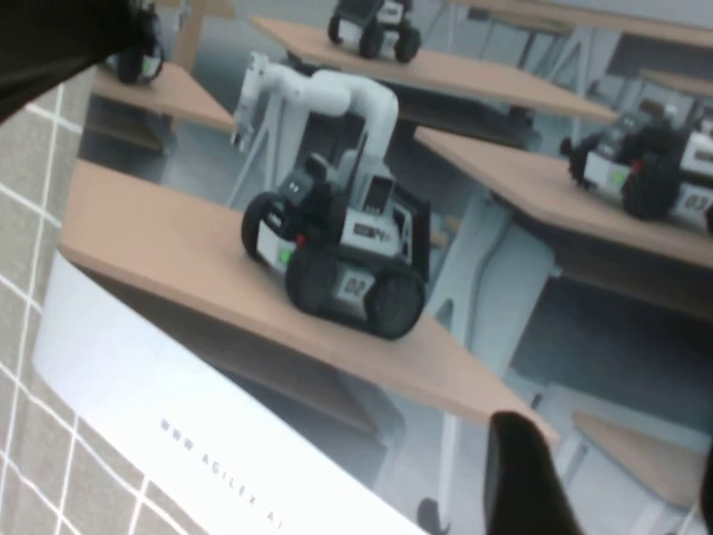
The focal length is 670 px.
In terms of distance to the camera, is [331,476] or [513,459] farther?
[331,476]

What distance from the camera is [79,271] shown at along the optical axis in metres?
0.261

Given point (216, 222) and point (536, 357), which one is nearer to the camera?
point (536, 357)

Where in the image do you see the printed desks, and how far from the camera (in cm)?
(333,362), 19.1 cm

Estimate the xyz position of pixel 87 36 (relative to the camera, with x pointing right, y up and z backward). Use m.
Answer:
(-0.082, 0.076, -0.209)

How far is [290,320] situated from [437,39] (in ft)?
0.288

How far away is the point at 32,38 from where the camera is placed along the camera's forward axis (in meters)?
0.196

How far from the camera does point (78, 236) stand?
0.260 metres

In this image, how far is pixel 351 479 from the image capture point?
0.188 metres

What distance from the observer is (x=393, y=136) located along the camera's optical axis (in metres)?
0.175

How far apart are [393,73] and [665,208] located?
7.5cm

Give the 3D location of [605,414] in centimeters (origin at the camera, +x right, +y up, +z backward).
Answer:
(5.3, -2.8, -14.4)

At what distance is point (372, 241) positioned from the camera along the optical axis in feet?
0.593

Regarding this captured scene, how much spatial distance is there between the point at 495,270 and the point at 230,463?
0.110 metres

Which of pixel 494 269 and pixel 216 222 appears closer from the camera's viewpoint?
pixel 494 269

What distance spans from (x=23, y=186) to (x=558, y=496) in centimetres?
26.5

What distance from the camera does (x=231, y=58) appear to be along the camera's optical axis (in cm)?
20.8

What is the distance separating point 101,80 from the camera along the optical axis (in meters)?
0.246
